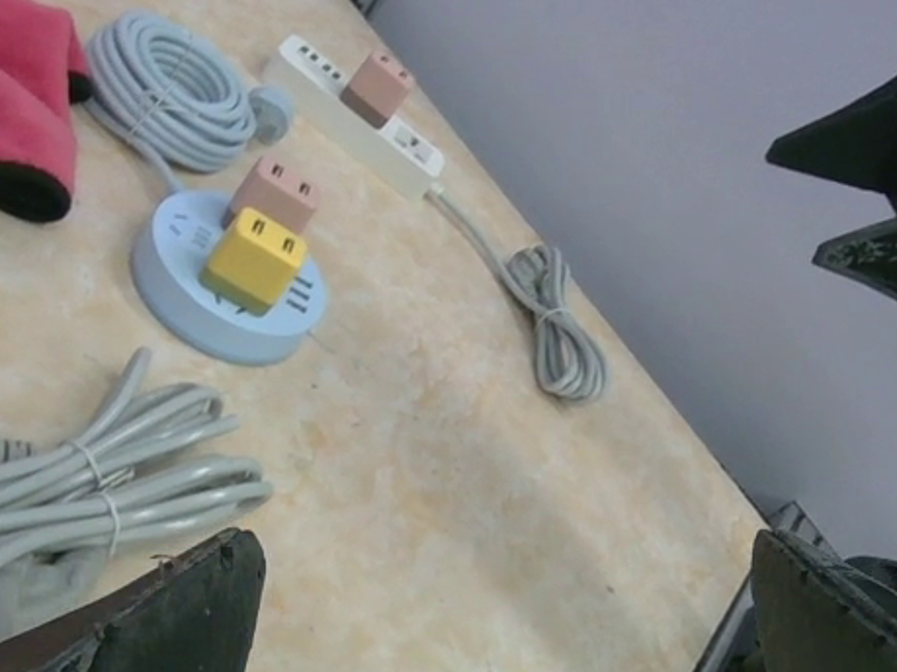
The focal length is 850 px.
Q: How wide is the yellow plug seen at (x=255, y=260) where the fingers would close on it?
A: 0.041 m
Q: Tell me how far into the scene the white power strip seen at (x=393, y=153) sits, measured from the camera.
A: 0.696 m
